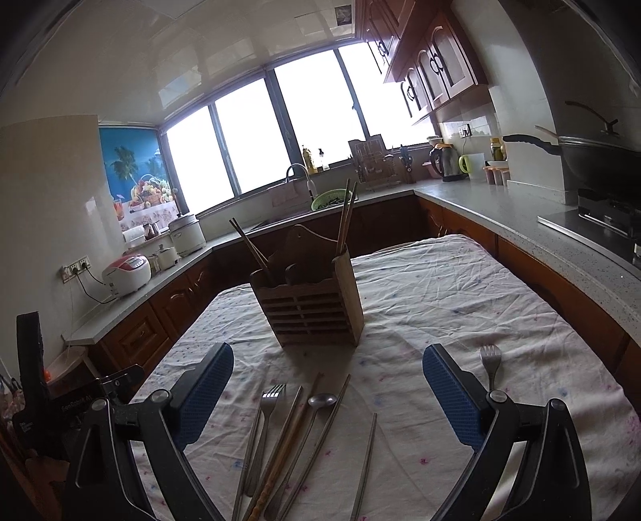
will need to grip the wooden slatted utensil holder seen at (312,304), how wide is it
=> 15.9cm.
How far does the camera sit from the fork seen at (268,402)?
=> 28.8cm.
